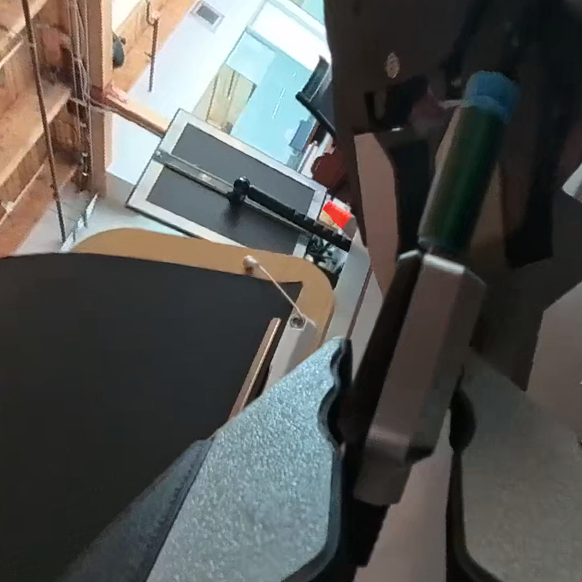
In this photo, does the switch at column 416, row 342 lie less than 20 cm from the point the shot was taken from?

yep

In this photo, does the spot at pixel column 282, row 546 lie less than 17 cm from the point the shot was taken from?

yep

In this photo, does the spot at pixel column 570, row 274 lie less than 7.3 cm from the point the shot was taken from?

nope

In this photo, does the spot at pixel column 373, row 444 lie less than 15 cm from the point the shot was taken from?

yep

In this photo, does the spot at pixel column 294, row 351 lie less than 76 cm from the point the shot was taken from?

yep

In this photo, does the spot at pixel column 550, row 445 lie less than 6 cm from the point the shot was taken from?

nope

